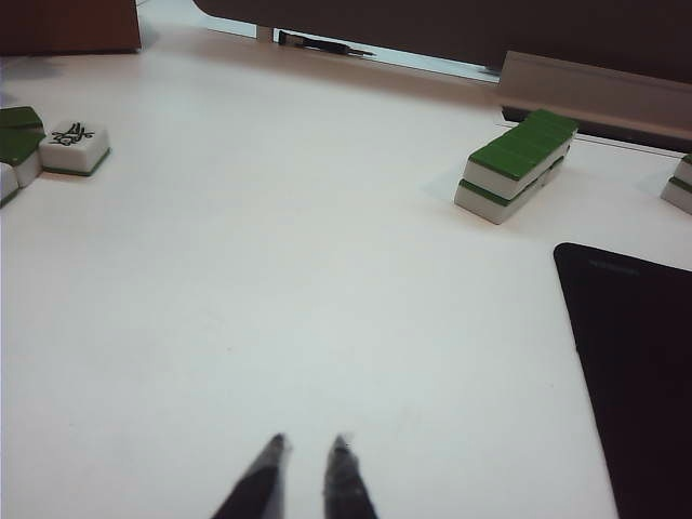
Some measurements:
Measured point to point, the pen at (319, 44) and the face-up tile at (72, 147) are 43.0 cm apart.
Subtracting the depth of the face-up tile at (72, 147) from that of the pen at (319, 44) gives 33.8 cm.
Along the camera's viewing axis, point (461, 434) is 23.7 cm out.
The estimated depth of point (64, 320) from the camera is 25.5 cm.
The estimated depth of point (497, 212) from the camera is 39.0 cm.
